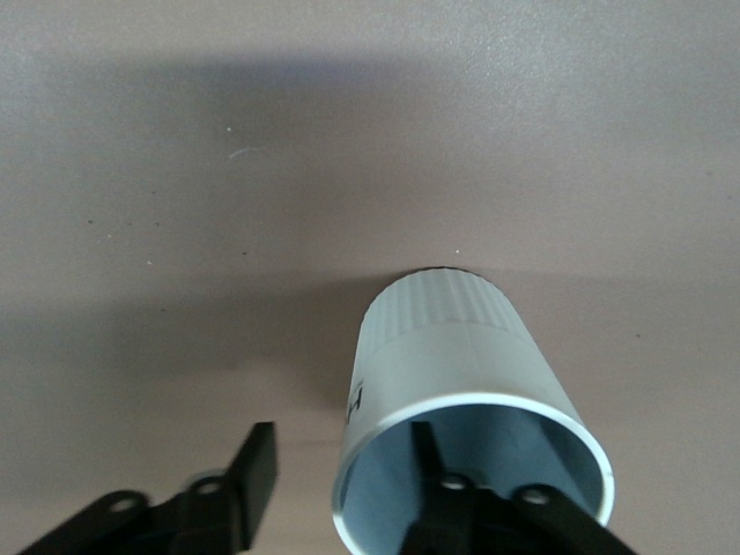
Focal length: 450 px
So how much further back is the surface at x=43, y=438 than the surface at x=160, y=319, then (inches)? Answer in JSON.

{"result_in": 1.4}

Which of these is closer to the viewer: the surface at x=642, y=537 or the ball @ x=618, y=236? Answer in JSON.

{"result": null}

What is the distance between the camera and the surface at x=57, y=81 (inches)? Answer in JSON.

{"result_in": 7.0}

